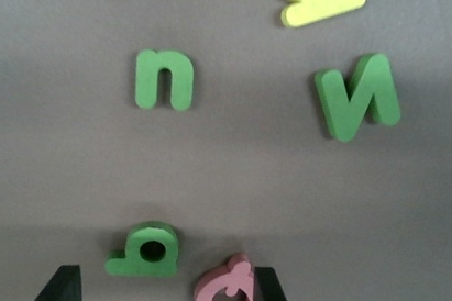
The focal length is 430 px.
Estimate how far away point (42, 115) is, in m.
0.18
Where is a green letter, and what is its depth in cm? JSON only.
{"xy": [371, 86], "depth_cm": 17.8}
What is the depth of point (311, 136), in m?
0.19
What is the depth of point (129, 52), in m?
0.18
